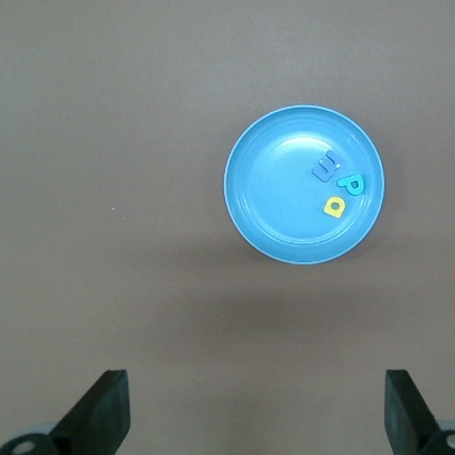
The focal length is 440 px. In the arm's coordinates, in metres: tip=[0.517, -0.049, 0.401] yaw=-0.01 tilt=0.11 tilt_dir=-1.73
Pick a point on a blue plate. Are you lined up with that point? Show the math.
Blue plate: pixel (303, 182)
Where the gripper would land: (282, 204)
Error right in the image ≈ 0.027 m
Error up in the image ≈ 0.028 m
Image right, in the arm's axes = (cos(yaw), sin(yaw)) = (cos(-0.01), sin(-0.01)) = (1.000, -0.010)
Image up, in the arm's axes = (-sin(yaw), cos(yaw)) = (0.010, 1.000)
Move = error right × image right + error up × image up = 0.027 × (1.000, -0.010) + 0.028 × (0.010, 1.000) = (0.027, 0.028) m
New position = tip + move = (0.517, -0.049) + (0.027, 0.028) = (0.544, -0.021) m
Distance to move = √(0.027² + 0.028²) = 0.039 m
Lined up (within 0.02 m)? 0.039 ≥ 0.02, so no
